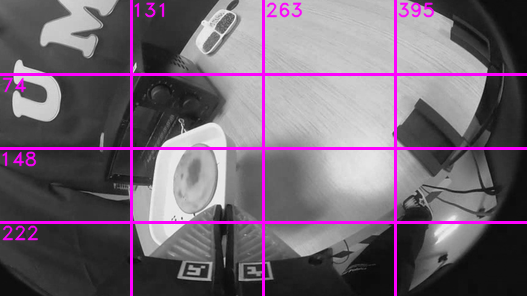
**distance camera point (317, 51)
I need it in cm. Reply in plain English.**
Somewhere near 26.7 centimetres.

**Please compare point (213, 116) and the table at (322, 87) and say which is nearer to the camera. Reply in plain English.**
The table at (322, 87).

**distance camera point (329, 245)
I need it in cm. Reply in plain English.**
Roughly 20.7 centimetres from the viewpoint.

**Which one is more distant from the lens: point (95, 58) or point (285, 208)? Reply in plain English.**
The farther one is point (95, 58).

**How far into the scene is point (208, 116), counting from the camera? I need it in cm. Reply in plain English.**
I'd say 38.1 centimetres.

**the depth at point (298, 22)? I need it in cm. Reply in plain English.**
I'd say 29.7 centimetres.

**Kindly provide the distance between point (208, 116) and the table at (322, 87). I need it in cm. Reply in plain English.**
That's roughly 23.4 centimetres.

